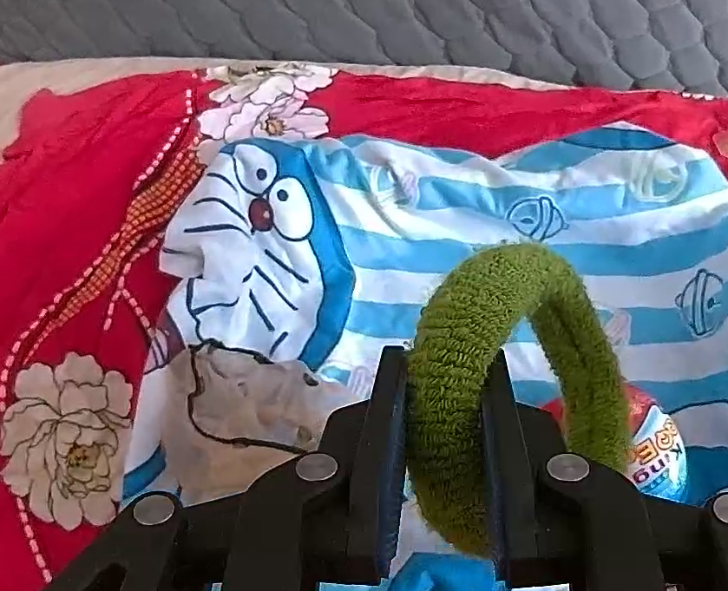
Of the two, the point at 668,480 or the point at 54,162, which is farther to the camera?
the point at 54,162

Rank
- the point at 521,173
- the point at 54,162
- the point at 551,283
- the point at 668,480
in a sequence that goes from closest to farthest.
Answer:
the point at 551,283
the point at 668,480
the point at 521,173
the point at 54,162

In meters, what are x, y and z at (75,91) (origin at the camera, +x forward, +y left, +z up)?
(0.415, 0.271, 0.172)

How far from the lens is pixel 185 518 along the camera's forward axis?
7.7 cm

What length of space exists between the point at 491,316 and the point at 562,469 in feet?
0.140

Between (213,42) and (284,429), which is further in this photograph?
(213,42)

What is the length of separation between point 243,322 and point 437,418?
7.04 inches

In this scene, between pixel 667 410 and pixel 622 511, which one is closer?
pixel 622 511

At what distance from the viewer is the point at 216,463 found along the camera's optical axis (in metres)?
0.186

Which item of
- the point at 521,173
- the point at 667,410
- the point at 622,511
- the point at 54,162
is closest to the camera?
the point at 622,511

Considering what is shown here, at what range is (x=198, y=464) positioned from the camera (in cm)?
18.7

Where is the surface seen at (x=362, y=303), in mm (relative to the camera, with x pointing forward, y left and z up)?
(288, 1, -4)

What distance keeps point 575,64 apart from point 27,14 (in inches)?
22.96

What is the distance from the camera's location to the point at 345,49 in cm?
46.9

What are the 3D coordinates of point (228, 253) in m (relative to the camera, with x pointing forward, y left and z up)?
(0.254, 0.066, 0.019)

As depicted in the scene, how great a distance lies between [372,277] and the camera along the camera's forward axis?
0.299 m

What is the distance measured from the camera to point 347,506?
8.2 centimetres

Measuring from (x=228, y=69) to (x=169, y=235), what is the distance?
0.714 feet

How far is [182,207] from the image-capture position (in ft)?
0.913

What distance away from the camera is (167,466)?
0.208 metres

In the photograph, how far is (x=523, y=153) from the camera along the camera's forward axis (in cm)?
31.0

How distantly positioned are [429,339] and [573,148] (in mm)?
233

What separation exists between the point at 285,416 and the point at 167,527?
133mm
